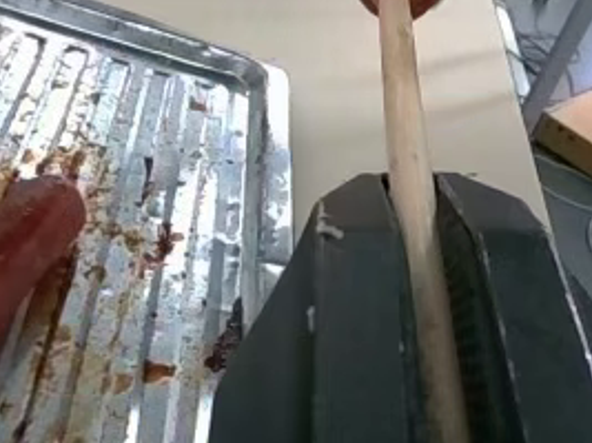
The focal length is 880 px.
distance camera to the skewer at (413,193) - 0.092 m
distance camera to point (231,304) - 0.206 m
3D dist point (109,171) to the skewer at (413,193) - 0.152 m
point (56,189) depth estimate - 0.198 m
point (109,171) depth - 0.231 m
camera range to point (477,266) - 0.072 m
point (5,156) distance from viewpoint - 0.223 m
